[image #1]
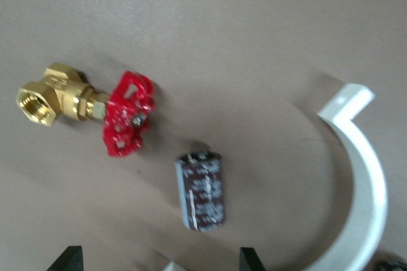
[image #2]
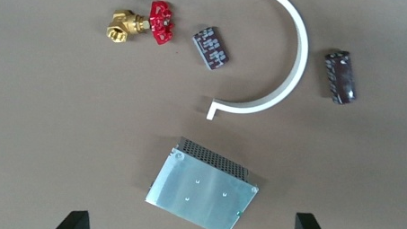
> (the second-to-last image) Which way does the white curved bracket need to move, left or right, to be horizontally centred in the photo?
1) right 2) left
2
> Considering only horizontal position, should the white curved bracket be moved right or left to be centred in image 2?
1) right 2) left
2
